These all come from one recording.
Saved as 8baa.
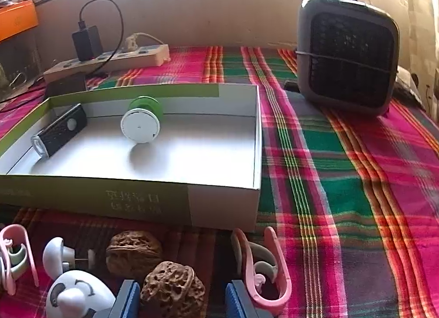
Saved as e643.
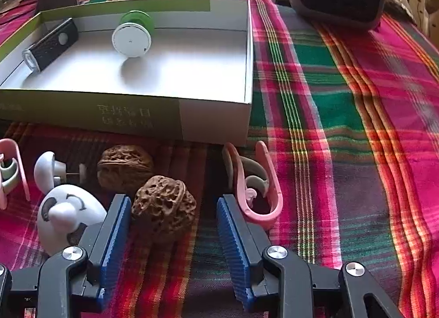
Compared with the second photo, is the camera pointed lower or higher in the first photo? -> higher
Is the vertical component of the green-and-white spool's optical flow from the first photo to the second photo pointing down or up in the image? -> up
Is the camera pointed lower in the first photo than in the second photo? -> no
